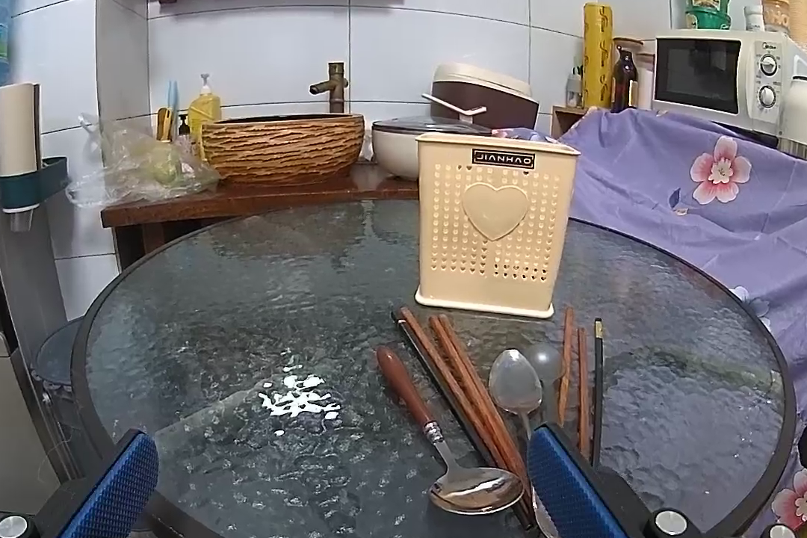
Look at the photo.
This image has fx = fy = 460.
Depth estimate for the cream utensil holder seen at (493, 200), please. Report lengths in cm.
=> That's 37 centimeters.
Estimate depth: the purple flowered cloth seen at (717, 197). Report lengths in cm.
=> Somewhere near 70 centimeters.
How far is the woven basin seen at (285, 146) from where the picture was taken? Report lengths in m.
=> It's about 0.89 meters away.
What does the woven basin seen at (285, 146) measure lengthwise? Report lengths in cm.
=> 35 centimeters, roughly.
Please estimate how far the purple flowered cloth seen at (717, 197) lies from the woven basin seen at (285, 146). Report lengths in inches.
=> Roughly 36 inches in a straight line.
